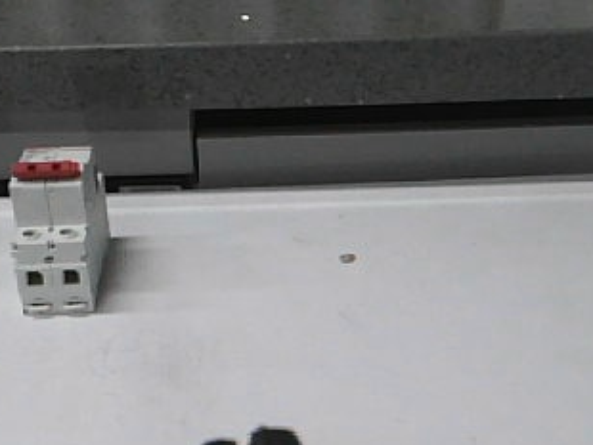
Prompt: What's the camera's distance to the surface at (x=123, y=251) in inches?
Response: around 20.2 inches

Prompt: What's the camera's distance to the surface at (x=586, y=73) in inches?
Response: around 22.0 inches

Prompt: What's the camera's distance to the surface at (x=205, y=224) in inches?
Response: around 21.4 inches

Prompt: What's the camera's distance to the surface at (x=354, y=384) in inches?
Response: around 16.2 inches

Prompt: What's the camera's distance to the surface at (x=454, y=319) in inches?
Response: around 18.0 inches

